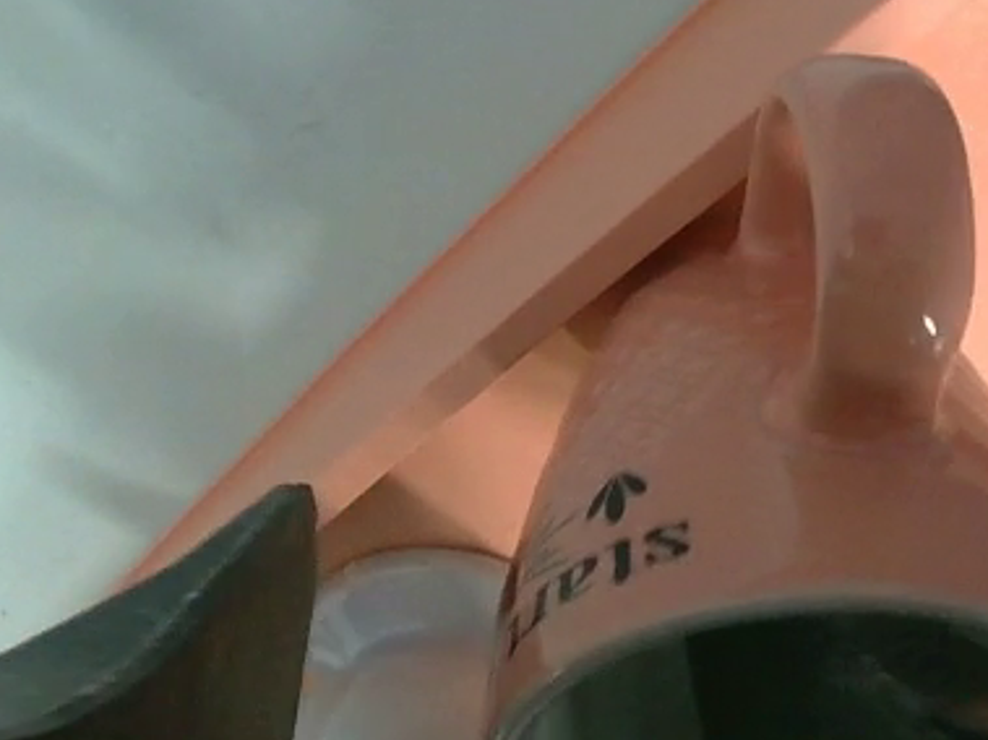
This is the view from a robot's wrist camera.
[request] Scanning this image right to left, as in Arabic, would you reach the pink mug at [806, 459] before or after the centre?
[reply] Before.
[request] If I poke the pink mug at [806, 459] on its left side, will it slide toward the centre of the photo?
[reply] No.
